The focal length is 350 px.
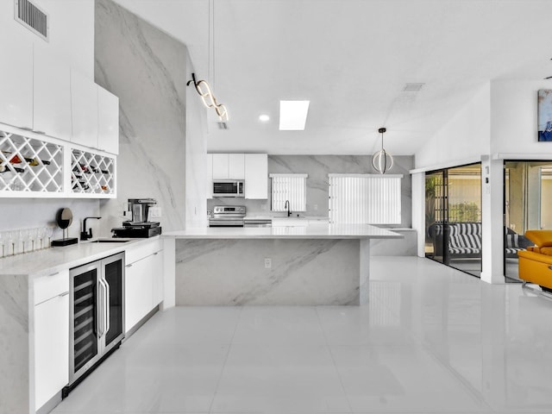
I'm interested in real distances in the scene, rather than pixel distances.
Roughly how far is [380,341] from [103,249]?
2461 millimetres

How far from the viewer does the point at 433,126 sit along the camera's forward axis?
6559 millimetres

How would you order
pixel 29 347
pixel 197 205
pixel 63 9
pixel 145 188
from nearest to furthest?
pixel 29 347
pixel 63 9
pixel 145 188
pixel 197 205

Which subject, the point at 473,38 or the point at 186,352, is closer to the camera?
the point at 186,352

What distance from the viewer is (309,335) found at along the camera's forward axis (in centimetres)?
320

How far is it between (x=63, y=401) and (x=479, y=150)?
595 cm

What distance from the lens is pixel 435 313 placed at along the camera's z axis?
3822mm

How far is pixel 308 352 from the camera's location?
2.81 meters

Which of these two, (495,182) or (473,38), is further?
(495,182)

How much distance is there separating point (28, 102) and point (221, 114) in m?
1.38

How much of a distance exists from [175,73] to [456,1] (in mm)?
3214

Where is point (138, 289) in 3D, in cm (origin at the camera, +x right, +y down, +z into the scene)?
(-130, 78, 326)

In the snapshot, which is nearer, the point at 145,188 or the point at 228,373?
the point at 228,373

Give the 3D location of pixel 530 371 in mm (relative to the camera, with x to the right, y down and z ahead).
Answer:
(1843, 1192, 2506)

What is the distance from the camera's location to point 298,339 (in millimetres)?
3090

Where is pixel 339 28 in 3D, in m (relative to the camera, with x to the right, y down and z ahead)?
(0.74, -2.09, 4.06)

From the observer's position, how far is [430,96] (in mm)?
5504

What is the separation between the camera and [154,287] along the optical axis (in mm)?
3688

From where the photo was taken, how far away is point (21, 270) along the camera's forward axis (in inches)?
76.1

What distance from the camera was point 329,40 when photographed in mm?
4254

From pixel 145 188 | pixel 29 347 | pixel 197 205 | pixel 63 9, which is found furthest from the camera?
pixel 197 205

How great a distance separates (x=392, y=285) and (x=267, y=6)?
403 cm

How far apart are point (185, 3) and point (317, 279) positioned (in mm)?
3389
